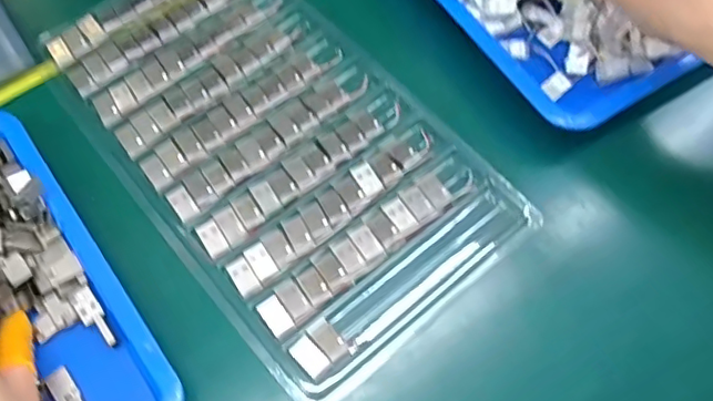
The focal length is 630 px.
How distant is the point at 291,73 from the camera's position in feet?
1.256

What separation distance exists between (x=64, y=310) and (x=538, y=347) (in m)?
0.243

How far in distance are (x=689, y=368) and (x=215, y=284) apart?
0.243 m

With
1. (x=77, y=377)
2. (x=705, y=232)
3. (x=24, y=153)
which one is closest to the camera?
(x=77, y=377)

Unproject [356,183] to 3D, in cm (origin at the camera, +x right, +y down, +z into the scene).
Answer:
(-0.1, -1.0, 35.4)

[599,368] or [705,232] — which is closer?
[599,368]

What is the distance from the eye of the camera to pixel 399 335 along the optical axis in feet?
1.062

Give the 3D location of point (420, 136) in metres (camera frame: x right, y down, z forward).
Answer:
(0.036, -0.037, 0.368)

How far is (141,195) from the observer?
35.0cm

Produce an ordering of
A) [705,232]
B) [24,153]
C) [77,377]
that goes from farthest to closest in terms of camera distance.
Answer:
[705,232]
[24,153]
[77,377]

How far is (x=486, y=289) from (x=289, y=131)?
0.141m

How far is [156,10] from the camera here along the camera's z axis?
15.85 inches

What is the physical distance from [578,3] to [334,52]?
0.493 ft

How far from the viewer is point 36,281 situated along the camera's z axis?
311mm

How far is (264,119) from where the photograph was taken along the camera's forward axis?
36.9cm

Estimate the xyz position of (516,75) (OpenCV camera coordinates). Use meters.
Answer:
(0.089, -0.070, 0.365)

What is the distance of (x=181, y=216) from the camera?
341mm

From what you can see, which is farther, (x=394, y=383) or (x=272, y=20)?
(x=272, y=20)

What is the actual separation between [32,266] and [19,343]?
0.143 ft

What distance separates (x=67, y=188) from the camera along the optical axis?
36.5 cm

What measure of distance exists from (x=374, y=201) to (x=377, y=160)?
2.6cm

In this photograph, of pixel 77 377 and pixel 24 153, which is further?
pixel 24 153

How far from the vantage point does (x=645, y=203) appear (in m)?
0.387
